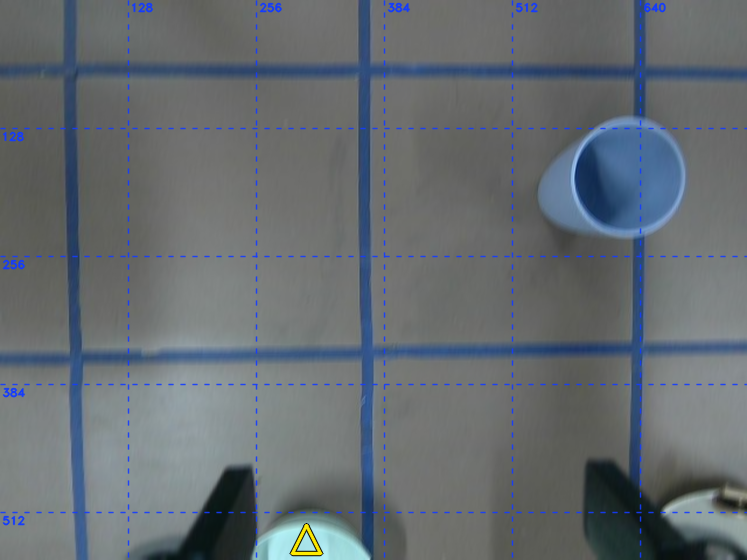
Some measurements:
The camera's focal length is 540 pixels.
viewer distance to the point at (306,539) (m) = 0.46
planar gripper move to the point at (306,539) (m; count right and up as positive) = [-0.07, -0.19]
